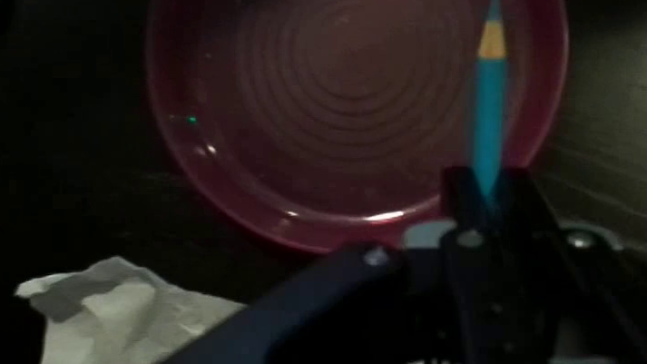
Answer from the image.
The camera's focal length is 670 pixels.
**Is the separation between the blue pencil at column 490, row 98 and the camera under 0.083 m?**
no

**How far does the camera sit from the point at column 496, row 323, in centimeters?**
Roughly 9.6 cm from the viewpoint.

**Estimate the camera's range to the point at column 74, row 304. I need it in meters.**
The camera is 0.322 m from the point at column 74, row 304.

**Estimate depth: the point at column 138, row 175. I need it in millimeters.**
Around 329 mm.

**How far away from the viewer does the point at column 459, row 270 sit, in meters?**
About 0.118 m.

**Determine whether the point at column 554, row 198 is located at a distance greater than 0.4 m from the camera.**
no

